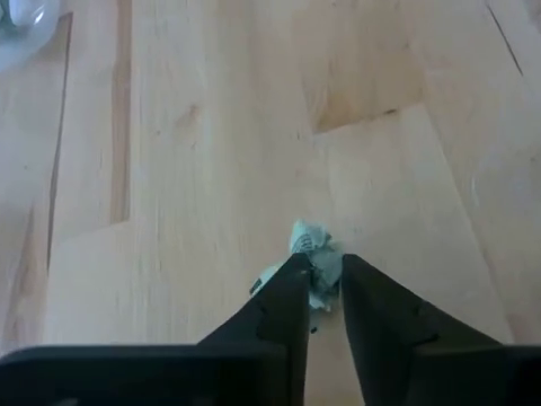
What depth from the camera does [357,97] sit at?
0.145m

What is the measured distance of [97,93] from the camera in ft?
0.662

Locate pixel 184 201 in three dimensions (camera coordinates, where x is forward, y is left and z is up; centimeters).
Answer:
(15.7, 3.6, 0.1)

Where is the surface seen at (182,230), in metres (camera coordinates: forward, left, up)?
(0.152, 0.036, -0.011)

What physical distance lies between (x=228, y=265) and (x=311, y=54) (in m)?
0.097

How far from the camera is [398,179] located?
0.127m

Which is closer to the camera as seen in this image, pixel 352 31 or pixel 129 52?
pixel 352 31

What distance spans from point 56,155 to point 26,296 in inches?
2.82

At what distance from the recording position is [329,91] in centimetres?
15.0

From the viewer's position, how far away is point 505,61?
0.128 metres

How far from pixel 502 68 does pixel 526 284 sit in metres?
0.078

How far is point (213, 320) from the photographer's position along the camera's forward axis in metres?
0.134

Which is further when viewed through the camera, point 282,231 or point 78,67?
point 78,67

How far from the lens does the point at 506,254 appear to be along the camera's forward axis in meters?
0.107

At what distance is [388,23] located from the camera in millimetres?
152

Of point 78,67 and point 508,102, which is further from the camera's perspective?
point 78,67
